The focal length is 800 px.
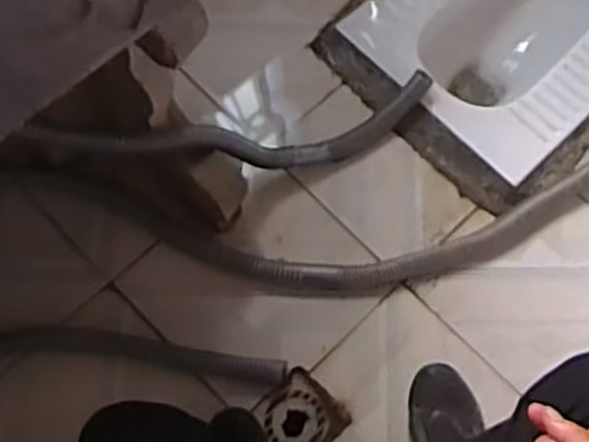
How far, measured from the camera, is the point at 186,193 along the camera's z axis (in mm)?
1202

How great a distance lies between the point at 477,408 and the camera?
108.8cm

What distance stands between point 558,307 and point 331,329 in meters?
0.343

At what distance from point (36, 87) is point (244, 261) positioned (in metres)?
0.592

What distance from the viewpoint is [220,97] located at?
1.383 m

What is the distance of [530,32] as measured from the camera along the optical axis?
4.616 ft

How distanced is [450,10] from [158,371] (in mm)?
748

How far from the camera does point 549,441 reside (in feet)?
1.980

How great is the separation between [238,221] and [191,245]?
0.078 meters

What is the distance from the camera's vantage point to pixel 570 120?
1237mm

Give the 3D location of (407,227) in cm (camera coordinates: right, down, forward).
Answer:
(17.4, 1.0, 122.5)

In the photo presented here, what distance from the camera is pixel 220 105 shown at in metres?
1.380

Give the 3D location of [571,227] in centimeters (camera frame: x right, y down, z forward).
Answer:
(43.2, 1.1, 121.0)

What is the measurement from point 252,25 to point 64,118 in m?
0.380

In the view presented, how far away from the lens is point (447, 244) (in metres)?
1.210

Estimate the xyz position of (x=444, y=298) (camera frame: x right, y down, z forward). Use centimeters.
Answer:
(22.5, 11.6, 118.4)

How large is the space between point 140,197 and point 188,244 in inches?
3.91

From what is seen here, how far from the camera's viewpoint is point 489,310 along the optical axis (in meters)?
1.176
